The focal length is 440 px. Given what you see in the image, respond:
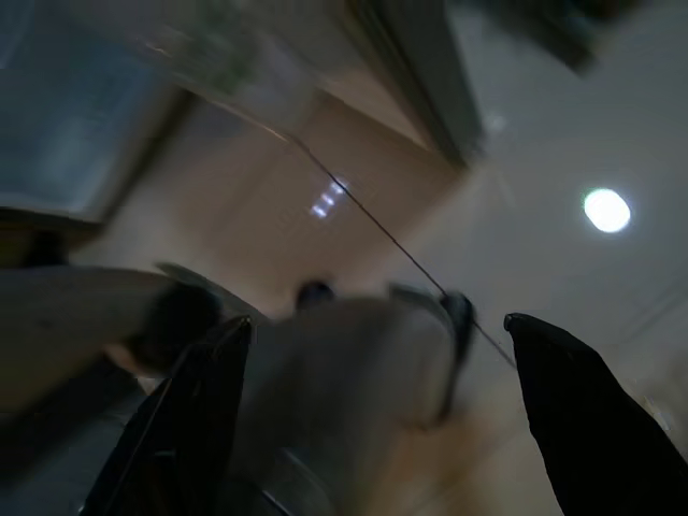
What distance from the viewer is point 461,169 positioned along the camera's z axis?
637 mm

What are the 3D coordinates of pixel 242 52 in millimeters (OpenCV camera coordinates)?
(-72, -135, 296)

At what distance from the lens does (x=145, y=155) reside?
0.88 meters

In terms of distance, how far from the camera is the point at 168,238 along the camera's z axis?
86.9 cm

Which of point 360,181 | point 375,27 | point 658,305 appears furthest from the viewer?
point 360,181

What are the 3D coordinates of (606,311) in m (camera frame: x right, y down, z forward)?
(0.332, 0.079, 0.554)

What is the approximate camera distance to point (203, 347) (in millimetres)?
91

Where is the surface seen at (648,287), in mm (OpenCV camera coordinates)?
(370, 47, 532)

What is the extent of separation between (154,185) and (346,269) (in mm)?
482

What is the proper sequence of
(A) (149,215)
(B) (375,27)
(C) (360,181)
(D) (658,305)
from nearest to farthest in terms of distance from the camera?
(B) (375,27) → (D) (658,305) → (C) (360,181) → (A) (149,215)

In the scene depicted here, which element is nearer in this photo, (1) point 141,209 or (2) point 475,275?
(2) point 475,275

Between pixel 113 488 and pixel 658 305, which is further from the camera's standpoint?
pixel 658 305

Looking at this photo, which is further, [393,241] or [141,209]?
[141,209]

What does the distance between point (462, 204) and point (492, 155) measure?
0.08 m

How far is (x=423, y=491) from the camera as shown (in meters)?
0.60

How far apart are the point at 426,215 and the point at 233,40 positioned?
0.42 m

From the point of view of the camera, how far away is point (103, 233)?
0.94 m

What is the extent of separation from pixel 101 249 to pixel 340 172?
0.58 m

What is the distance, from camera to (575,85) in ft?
1.86

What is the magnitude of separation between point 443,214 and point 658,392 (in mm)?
344

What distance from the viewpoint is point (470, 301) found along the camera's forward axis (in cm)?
61.2

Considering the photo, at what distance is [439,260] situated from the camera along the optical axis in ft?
2.09
